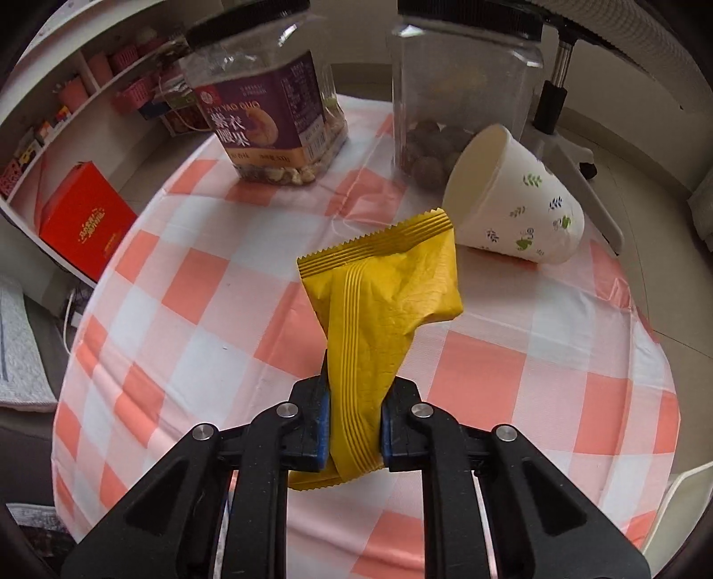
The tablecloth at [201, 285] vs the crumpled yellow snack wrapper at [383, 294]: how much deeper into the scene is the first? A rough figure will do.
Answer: My estimate is 4 inches.
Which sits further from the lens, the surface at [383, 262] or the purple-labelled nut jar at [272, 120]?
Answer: The purple-labelled nut jar at [272, 120], it's more distant.
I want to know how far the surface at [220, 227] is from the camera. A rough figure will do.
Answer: That's 9 inches.
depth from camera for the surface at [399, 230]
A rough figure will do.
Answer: Somewhere near 4 inches.
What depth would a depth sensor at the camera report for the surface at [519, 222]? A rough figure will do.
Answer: It's roughly 5 inches from the lens.
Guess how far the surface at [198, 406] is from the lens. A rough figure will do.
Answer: Looks like 6 inches.
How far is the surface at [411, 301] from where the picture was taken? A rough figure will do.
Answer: Looks like 3 inches.
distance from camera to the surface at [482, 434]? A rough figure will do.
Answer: Depth: 3 inches.
